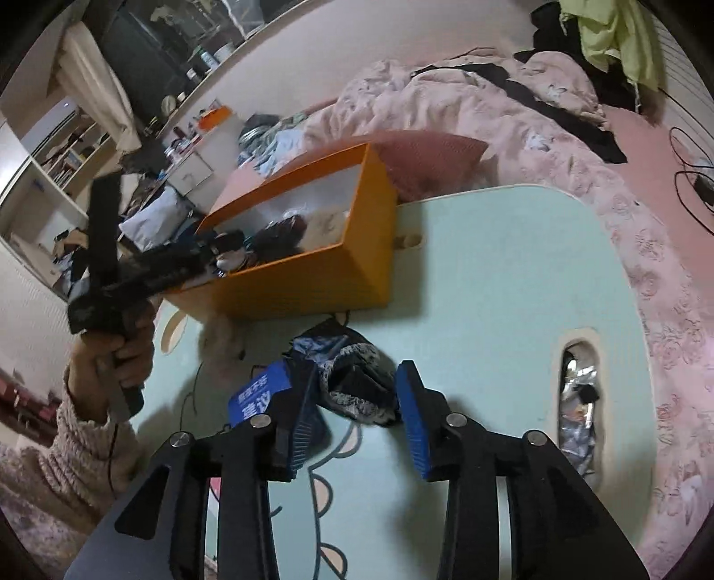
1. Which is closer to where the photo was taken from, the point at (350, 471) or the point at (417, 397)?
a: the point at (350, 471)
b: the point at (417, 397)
b: the point at (417, 397)
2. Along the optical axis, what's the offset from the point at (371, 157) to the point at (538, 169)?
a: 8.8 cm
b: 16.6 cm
a: 8.8 cm
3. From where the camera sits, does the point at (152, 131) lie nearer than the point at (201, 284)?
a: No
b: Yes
a: No
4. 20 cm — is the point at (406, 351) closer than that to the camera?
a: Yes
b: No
a: Yes
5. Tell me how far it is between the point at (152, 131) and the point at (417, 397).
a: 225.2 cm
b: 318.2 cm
a: 225.2 cm
